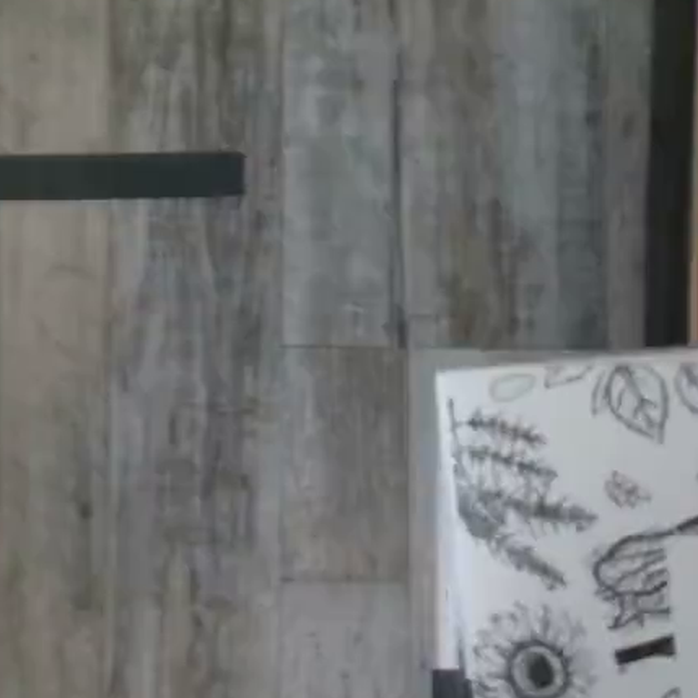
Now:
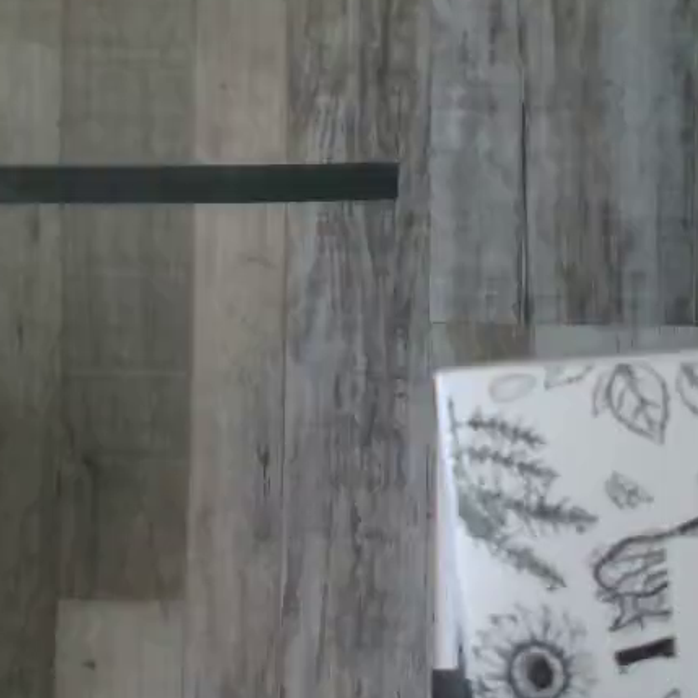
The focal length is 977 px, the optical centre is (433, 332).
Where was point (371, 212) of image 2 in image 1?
[213, 211]
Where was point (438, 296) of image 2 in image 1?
[294, 314]
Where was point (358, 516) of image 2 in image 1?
[198, 580]
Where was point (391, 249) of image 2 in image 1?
[236, 257]
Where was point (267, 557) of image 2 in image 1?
[89, 628]
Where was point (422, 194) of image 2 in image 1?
[273, 190]
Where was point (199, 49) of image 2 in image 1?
[2, 15]
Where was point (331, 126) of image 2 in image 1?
[162, 106]
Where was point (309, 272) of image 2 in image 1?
[138, 284]
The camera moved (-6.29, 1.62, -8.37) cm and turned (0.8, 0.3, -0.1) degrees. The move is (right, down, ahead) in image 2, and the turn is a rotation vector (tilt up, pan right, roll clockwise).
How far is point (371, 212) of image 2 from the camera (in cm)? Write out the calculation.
Same point in image 1: (213, 211)
Lens distortion: small
Without the rotation = (213, 211) rotated by (-0.8, -0.3, 0.1) degrees = (208, 224)
Shift in x = 208 - 371 = -163 px
Pixels from centre = 208 - 433 = -225 px
Depth = (focal length * move right - pixels from centre * move ahead) / shift = (977 * (-6.29) - (-225) * (-8.37)) / (-163) = (-6145.33 - 1883.25) / (-163) = -8028.58 / (-163) = 49.3 cm
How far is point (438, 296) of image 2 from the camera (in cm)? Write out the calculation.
Same point in image 1: (294, 314)
Lens distortion: small
Without the rotation = (294, 314) rotated by (-0.8, -0.3, 0.1) degrees = (289, 327)
Shift in x = 289 - 438 = -149 px
Pixels from centre = 289 - 433 = -144 px
Depth = (focal length * move right - pixels from centre * move ahead) / shift = (977 * (-6.29) - (-144) * (-8.37)) / (-149) = (-6145.33 - 1205.28) / (-149) = -7350.61 / (-149) = 49.3 cm
